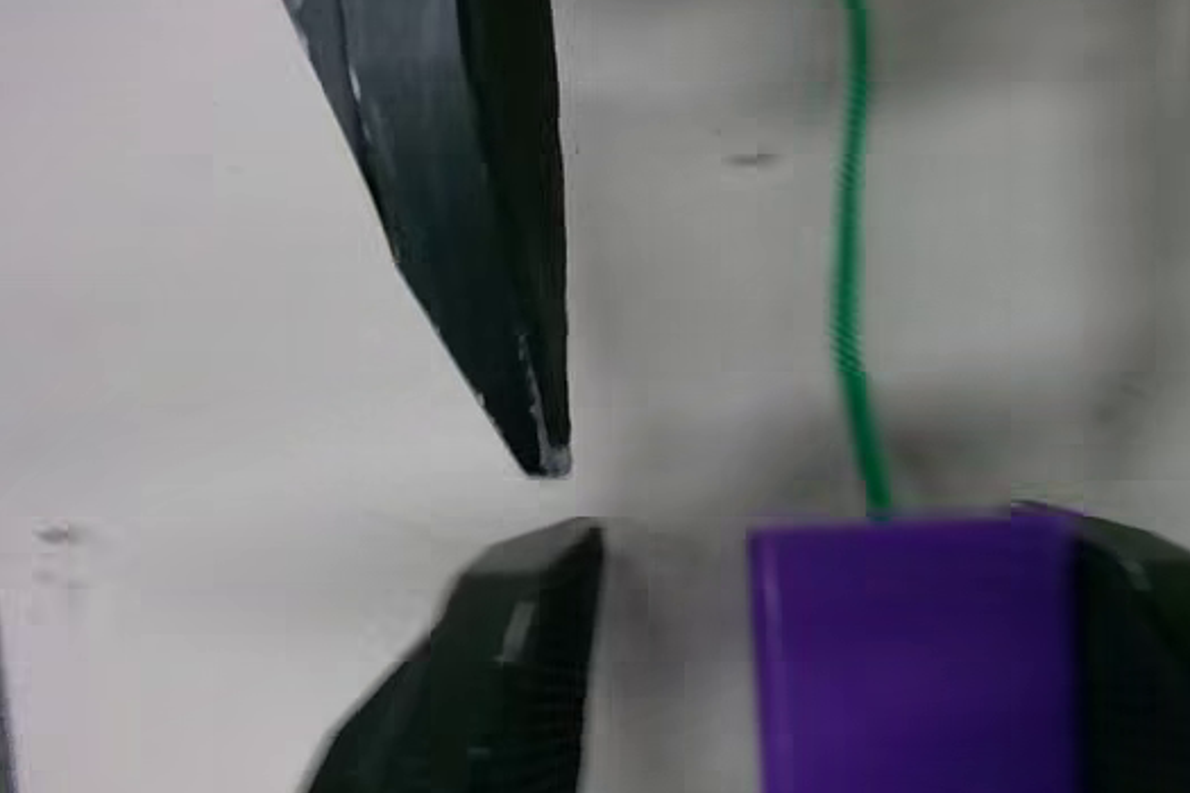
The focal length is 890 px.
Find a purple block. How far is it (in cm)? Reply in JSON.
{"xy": [914, 640], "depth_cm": 8.3}
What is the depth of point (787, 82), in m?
0.11
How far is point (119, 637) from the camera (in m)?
0.10
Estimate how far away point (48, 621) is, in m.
0.10
